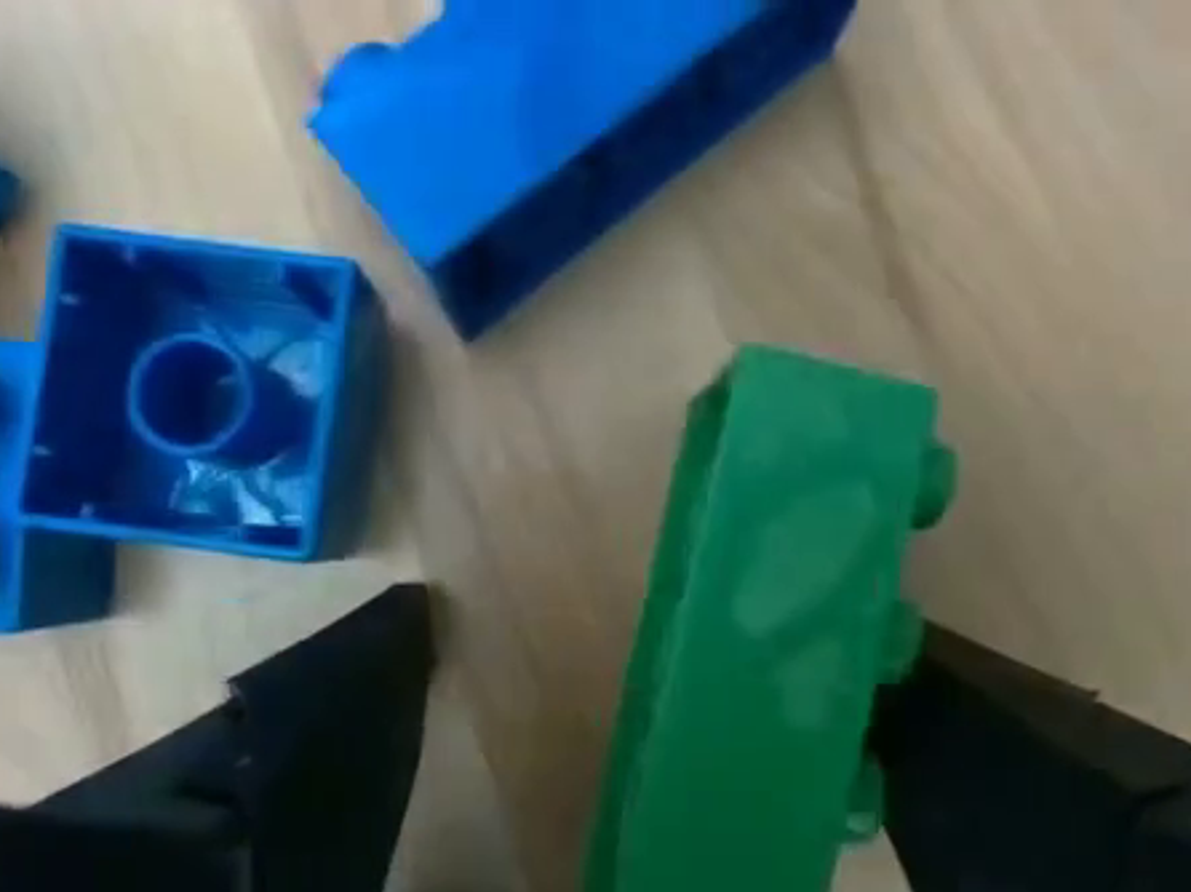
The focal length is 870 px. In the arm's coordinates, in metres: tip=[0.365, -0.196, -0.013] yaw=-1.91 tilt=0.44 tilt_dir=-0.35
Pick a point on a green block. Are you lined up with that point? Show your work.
Green block: pixel (775, 642)
Where the gripper would land: (644, 639)
Error right in the image ≈ 0.006 m
Error up in the image ≈ 0.003 m
Image right, in the arm's axes = (cos(yaw), sin(yaw)) = (cos(-1.91), sin(-1.91)) = (-0.333, -0.943)
Image up, in the arm's axes = (-sin(yaw), cos(yaw)) = (0.943, -0.333)
Move = error right × image right + error up × image up = 0.006 × (-0.333, -0.943) + 0.003 × (0.943, -0.333) = (0.001, -0.007) m
Target = tip + move = (0.365, -0.196) + (0.001, -0.007) = (0.366, -0.203) m
Distance to move = √(0.001² + (-0.007)²) = 0.007 m
Lined up (within 0.02 m)? 0.007 < 0.02, so yes
